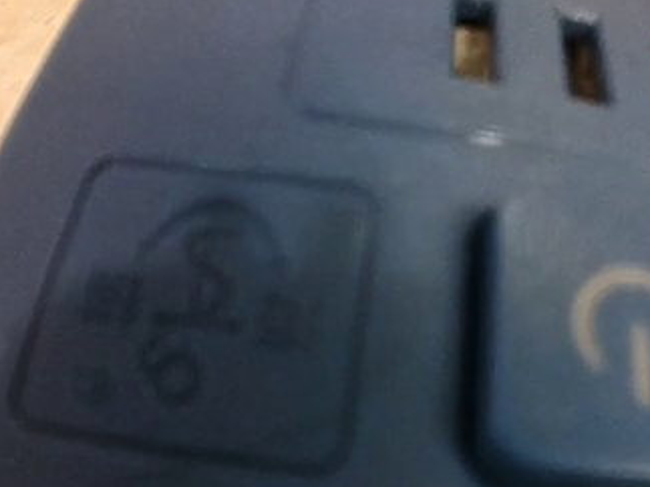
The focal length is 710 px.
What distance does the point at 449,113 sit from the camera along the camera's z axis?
0.034 meters

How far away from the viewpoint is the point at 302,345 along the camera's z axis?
0.028 m

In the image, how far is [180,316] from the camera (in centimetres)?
2.8

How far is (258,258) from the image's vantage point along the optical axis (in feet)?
0.097

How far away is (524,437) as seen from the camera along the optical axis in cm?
2.5

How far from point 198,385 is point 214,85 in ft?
0.050

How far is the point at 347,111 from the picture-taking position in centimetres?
3.4

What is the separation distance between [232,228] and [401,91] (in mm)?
11

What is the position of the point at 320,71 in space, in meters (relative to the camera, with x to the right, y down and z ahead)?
(0.000, -0.009, 0.035)

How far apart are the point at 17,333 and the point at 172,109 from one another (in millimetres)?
13

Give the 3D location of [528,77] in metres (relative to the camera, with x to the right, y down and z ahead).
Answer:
(0.011, -0.009, 0.036)

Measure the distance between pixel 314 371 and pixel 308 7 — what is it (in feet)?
0.068

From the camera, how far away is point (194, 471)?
0.025 m

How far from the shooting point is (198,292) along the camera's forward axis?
0.094 feet

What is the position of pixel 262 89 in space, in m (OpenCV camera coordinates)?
(-0.003, -0.008, 0.034)

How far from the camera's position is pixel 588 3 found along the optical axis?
0.040 meters
